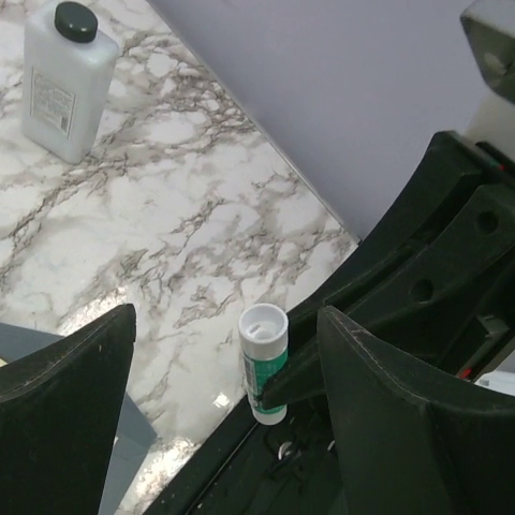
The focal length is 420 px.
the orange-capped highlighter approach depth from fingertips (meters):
Not found
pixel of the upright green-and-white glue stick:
(262, 359)
